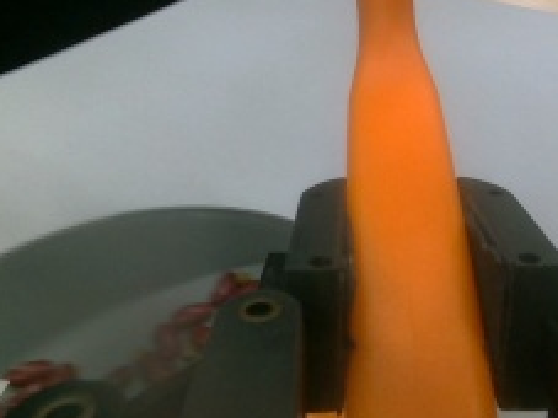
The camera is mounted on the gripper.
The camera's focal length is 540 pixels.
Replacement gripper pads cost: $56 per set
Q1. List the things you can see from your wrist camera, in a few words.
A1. Orange handle, dark gripper fingers, grey round container, reddish pieces, white surface

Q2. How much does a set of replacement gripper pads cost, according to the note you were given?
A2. $56 per set

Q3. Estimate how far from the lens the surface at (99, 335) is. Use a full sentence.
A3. The distance between the camera and the surface at (99, 335) comes out to 0.217 metres.

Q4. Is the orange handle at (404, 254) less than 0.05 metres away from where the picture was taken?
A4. nope

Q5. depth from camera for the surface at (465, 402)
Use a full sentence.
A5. Measured from the camera, the surface at (465, 402) is 0.073 metres away.

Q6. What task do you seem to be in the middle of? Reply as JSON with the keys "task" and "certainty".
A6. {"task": "using a gripped utensil near a container of small reddish pieces, perhaps to scoop or stir them", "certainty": "medium"}

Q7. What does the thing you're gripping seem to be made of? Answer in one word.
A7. Plastic

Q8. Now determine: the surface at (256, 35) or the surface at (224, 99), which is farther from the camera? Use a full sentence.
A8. Of the surface at (256, 35) and the surface at (224, 99), the one sitting further away is the surface at (256, 35).

